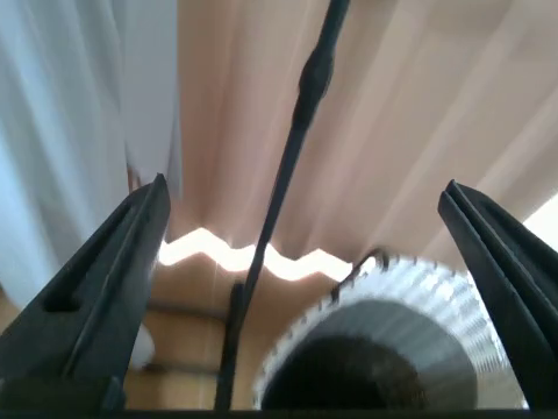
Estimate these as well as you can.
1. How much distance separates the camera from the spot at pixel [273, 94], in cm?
74.3
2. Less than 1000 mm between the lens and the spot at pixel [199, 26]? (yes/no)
Yes.
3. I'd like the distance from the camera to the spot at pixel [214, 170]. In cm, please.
88.8
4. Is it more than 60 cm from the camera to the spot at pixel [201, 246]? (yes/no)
Yes.
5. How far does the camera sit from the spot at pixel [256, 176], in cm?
91.6
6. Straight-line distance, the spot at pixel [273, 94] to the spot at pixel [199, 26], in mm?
189
